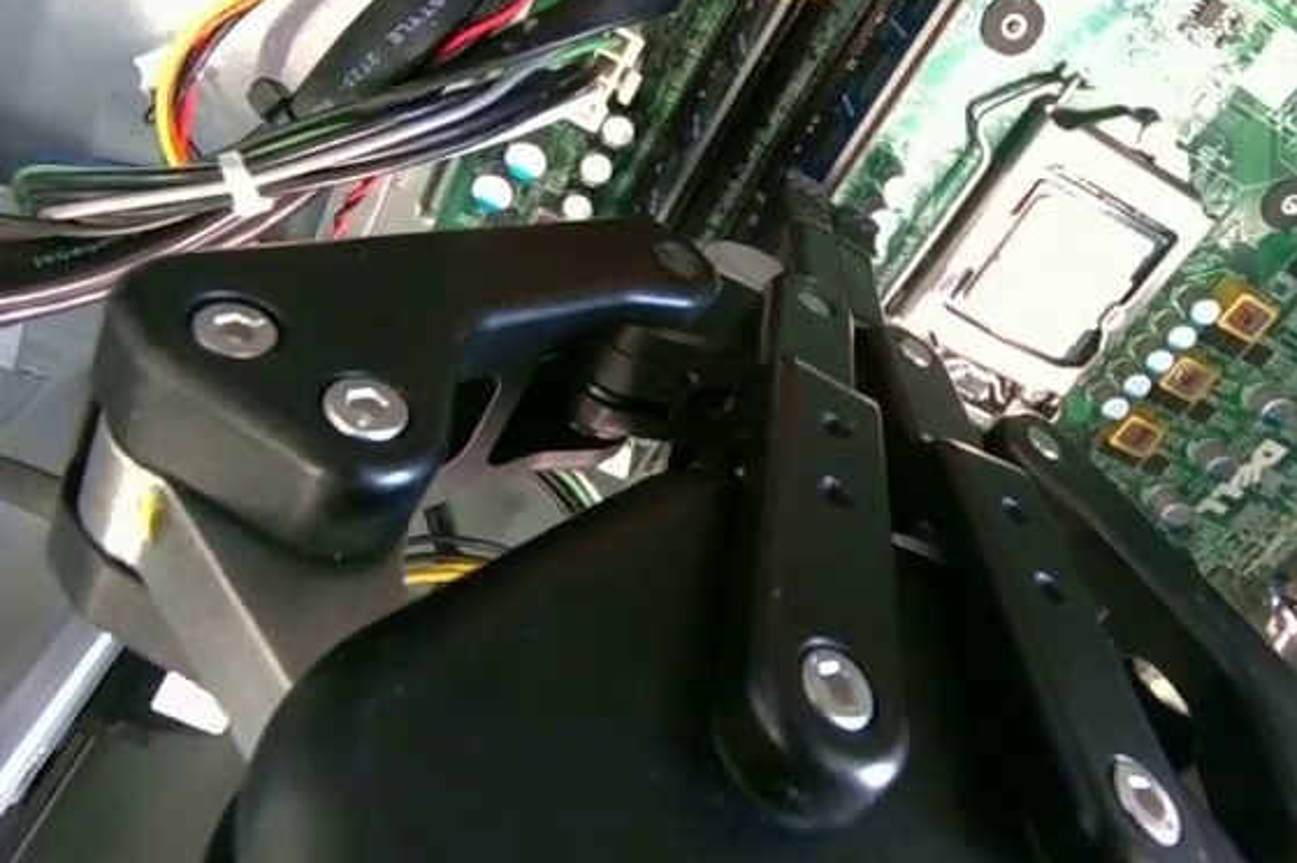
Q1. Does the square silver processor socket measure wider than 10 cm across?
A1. No.

